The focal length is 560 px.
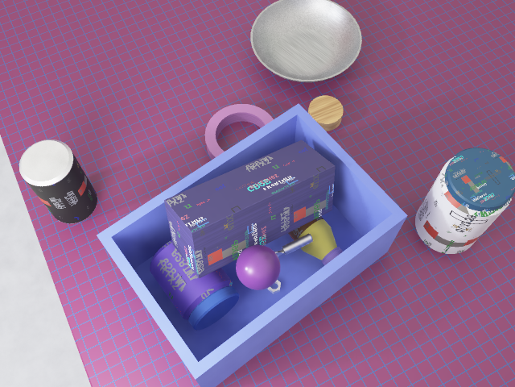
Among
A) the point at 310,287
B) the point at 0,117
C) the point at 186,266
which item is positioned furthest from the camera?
the point at 0,117

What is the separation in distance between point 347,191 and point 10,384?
121.1cm

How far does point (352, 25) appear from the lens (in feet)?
2.95

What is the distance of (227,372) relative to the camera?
2.174ft

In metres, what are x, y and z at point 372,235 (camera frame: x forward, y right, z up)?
(0.645, 0.131, -0.047)

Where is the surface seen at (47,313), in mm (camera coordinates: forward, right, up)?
(1590, -592, -337)

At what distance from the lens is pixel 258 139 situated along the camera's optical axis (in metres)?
0.70

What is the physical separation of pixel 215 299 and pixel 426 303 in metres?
0.28

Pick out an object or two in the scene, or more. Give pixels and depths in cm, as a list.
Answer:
- can [59,181]: 68.1 cm
- ball [257,267]: 62.7 cm

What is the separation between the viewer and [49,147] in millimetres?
697

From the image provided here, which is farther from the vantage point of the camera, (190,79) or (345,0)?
(345,0)

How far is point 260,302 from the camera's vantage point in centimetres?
73.0

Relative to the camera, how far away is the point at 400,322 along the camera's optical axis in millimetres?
720

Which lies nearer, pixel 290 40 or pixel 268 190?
pixel 268 190

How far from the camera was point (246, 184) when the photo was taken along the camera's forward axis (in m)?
0.65

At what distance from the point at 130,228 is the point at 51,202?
0.433ft

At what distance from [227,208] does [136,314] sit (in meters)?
0.21

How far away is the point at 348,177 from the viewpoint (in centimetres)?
69.9
